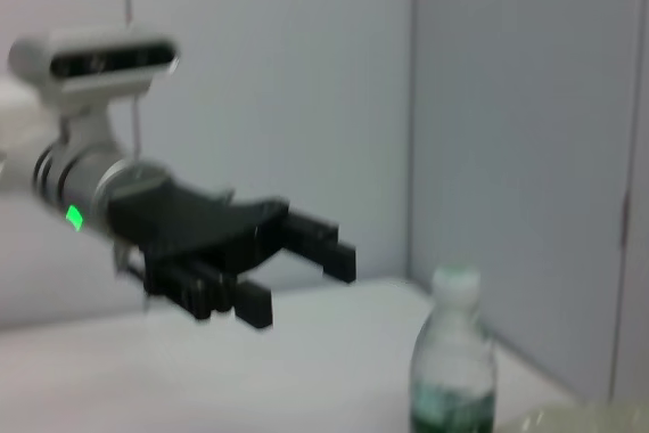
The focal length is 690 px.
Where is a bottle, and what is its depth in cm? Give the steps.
Location: (452, 364)
Endpoints: (415, 350), (492, 350)
Apparent size = 492 - 415 = 77 px
True size: about 5.1 cm
Distance = focal length * true size / apparent size = 690 * 5.1 / 77 = 45.7 cm
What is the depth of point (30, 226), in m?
0.755
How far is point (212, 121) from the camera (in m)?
0.815
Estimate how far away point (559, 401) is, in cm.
63.6
